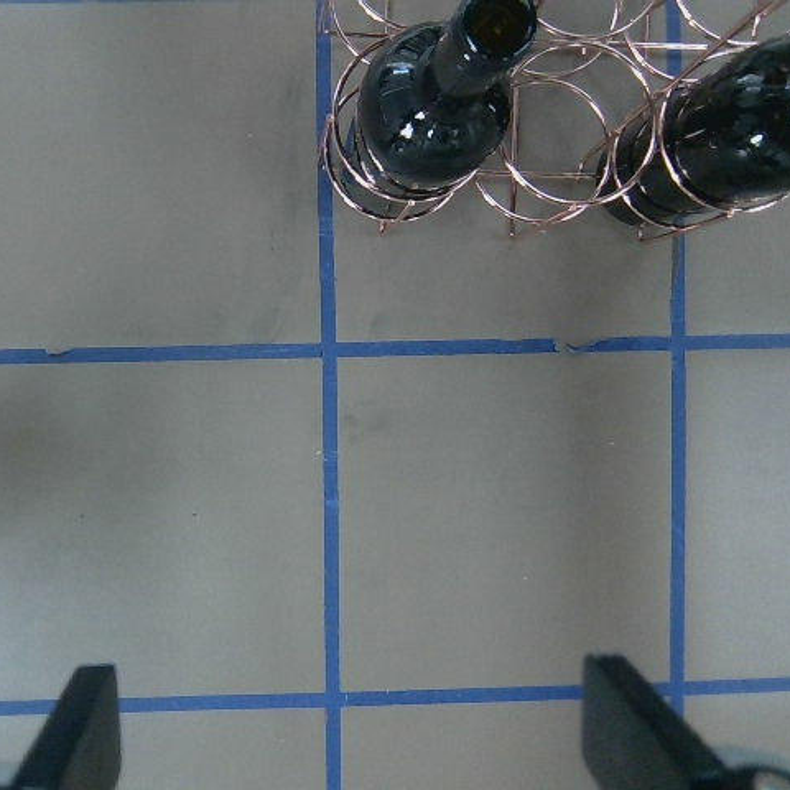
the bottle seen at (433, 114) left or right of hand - Right.
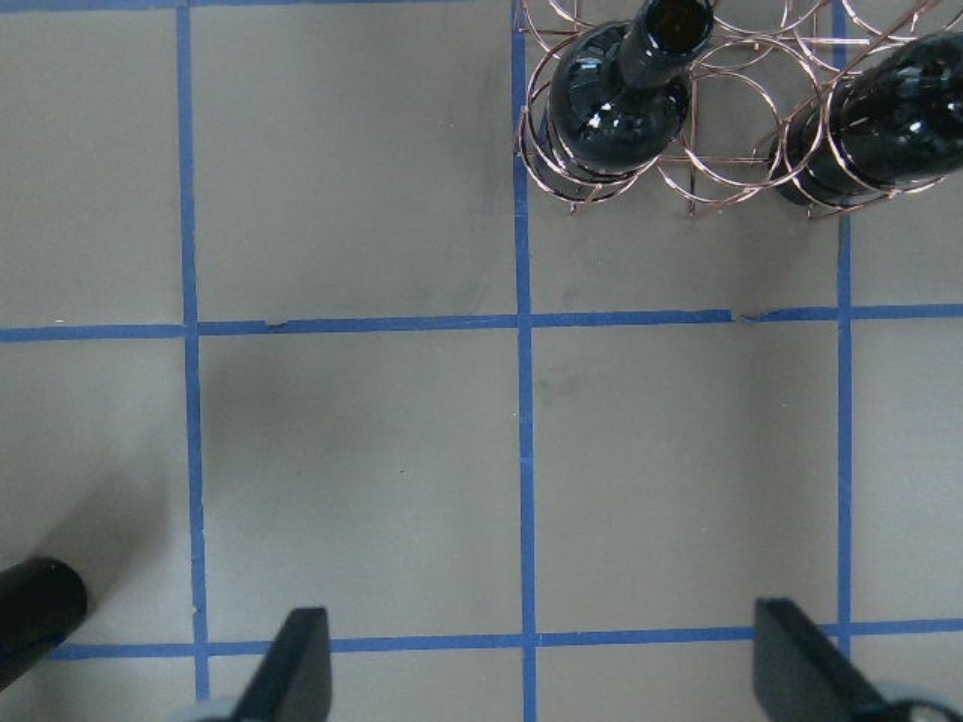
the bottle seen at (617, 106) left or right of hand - Right.
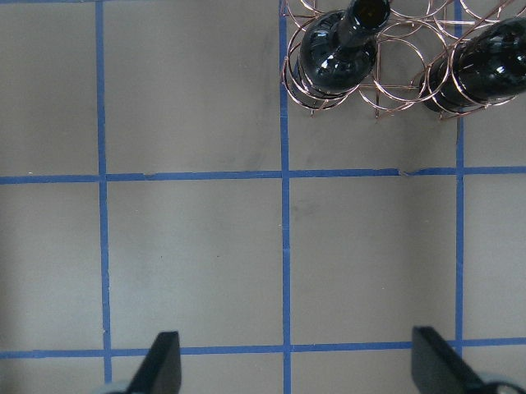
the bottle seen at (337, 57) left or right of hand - Right.
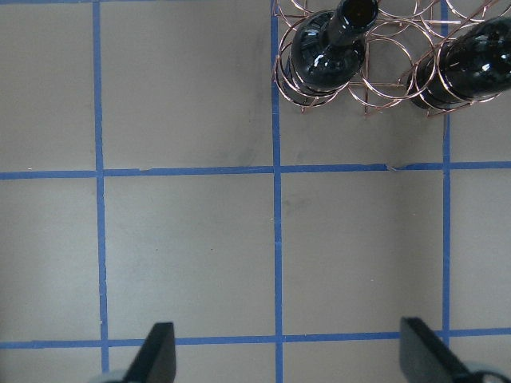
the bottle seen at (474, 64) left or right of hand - Right.
